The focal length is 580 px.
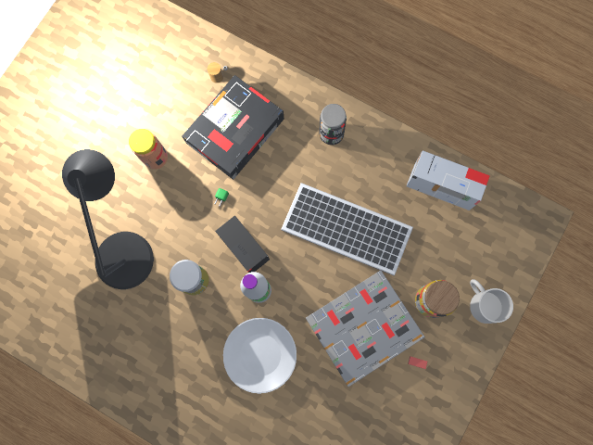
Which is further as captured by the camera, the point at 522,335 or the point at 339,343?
the point at 522,335

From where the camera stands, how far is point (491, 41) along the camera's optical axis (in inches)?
93.75

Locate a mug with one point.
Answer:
(490, 304)

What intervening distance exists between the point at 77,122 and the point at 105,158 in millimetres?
274

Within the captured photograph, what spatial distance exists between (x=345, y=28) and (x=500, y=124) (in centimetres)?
74.5

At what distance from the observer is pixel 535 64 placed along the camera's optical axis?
2.357 m

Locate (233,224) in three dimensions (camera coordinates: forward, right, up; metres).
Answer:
(1.393, -0.150, -0.006)

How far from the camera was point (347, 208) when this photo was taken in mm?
1450

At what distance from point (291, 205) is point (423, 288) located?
15.09 inches

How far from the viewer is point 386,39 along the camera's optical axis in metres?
2.394

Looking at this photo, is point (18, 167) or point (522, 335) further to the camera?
point (522, 335)

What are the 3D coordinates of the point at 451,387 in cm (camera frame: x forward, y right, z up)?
(137.6, 36.7, -38.9)

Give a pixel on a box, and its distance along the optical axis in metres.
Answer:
(233,127), 1.458 metres

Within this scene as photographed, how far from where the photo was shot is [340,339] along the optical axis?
137.9 centimetres

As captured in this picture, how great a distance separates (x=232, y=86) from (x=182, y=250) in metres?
0.434

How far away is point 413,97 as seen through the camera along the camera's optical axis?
2341 mm

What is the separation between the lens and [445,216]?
1.458 metres

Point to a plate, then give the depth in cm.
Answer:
(259,355), 139.7 cm

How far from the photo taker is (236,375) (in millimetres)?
1376

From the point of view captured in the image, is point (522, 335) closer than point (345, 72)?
Yes

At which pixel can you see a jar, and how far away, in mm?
[437,298], 1296 mm
